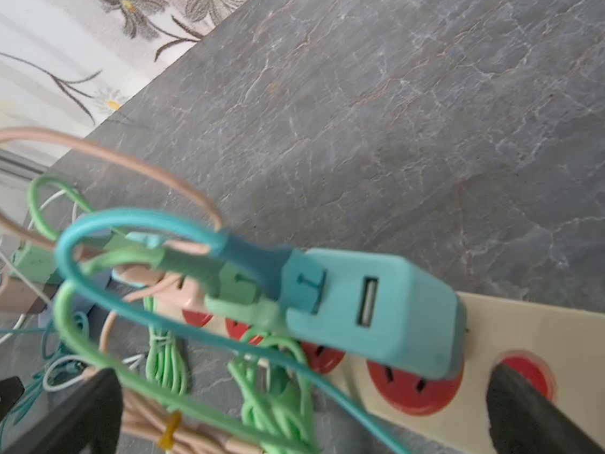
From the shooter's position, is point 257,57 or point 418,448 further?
point 257,57

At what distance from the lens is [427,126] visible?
19.1 cm

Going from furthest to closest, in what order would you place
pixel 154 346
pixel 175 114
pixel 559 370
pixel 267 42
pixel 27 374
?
pixel 27 374
pixel 175 114
pixel 267 42
pixel 154 346
pixel 559 370

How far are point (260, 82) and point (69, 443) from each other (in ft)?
0.920

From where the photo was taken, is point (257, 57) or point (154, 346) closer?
point (154, 346)

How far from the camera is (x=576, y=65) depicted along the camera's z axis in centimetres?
15.3

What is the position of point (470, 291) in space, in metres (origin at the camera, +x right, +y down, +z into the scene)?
(0.071, 0.024, 0.158)

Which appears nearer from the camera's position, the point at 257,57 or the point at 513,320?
the point at 513,320

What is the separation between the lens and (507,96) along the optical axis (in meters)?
0.169

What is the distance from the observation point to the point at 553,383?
0.120 meters

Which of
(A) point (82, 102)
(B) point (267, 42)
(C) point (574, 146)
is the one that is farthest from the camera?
(A) point (82, 102)

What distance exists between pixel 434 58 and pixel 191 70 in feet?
1.004

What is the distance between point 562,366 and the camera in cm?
12.0

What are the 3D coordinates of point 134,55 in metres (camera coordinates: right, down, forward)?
(-0.238, -0.227, 0.489)

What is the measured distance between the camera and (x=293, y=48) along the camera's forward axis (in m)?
0.291

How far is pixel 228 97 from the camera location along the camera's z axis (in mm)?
337

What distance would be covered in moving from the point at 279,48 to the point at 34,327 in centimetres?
45.1

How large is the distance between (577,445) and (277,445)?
100 mm

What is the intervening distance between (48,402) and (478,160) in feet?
1.451

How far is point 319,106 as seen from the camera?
251 millimetres

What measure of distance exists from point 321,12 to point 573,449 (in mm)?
293

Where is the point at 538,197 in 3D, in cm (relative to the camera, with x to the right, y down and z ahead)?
(9.7, -1.2, 15.0)

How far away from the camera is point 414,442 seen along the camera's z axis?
158 millimetres
